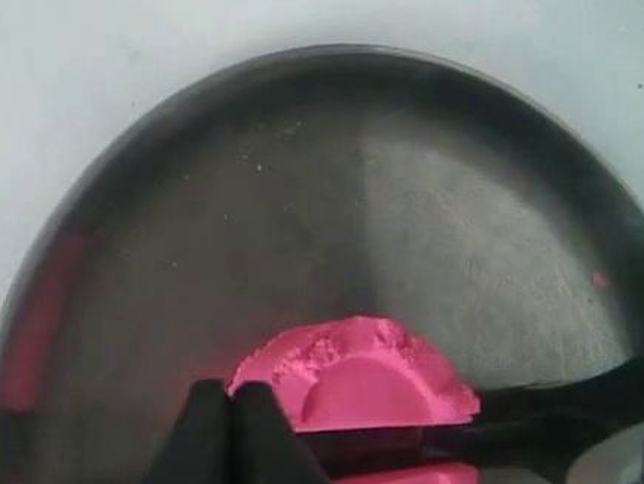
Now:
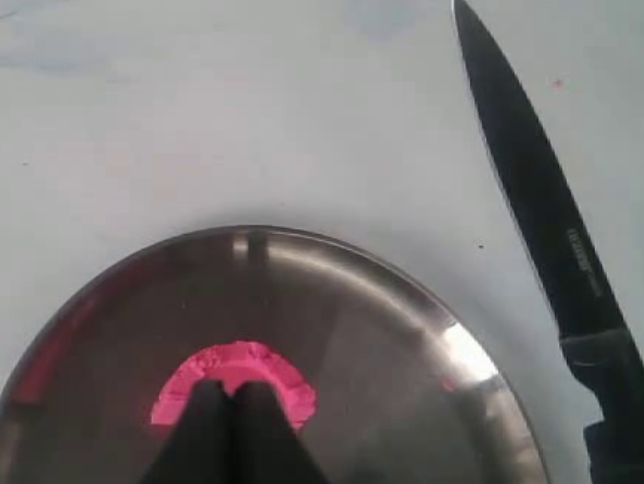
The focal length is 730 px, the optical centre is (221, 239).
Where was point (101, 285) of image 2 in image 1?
[142, 133]
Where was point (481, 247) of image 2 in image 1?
[640, 86]
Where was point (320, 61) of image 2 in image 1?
out of view
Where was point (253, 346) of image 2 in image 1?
moved
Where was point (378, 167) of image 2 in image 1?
out of view
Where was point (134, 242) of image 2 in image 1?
[182, 63]
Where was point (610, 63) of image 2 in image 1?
out of view
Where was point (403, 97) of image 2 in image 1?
out of view
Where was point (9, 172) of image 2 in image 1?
out of view
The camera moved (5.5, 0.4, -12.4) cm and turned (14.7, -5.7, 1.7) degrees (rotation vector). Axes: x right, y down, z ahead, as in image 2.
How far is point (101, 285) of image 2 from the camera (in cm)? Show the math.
Match in image 1: (142, 133)
Lens distortion: small
Corrected for the turn = (142, 133) rotated by (-14.7, 5.7, -1.7) degrees = (215, 323)
Disparity in x = 215 - 101 = 114 px
Pixels from centre = 215 - 221 = -6 px
Depth = (focal length * move right - pixels from centre * move ahead) / disparity = (730 * 5.5 - (-6) * (-12.4)) / 114 = (4015 - 74.4) / 114 = 3940.6 / 114 = 34.6 cm
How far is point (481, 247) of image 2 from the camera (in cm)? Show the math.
Match in image 1: (640, 86)
Lens distortion: small
Corrected for the turn = (640, 86) rotated by (-14.7, 5.7, -1.7) degrees = (729, 258)
Disparity in x = 729 - 481 = 248 px
Pixels from centre = 729 - 221 = 508 px
Depth = (focal length * move right - pixels from centre * move ahead) / disparity = (730 * 5.5 - 508 * (-12.4)) / 248 = (4015 - (-6299.2)) / 248 = 10314.2 / 248 = 41.6 cm
